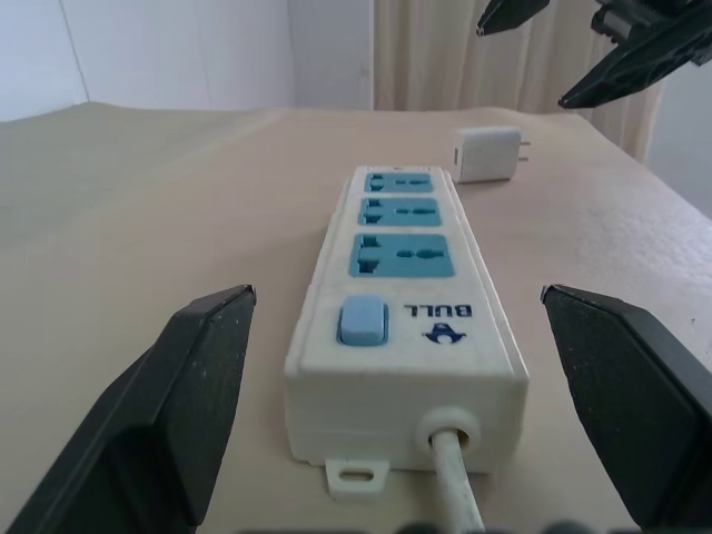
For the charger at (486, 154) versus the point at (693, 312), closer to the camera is the point at (693, 312).
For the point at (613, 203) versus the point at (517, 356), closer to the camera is the point at (517, 356).
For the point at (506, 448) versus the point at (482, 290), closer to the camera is the point at (506, 448).
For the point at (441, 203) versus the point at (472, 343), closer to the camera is the point at (472, 343).
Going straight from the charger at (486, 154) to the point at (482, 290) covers twenty-two centimetres.
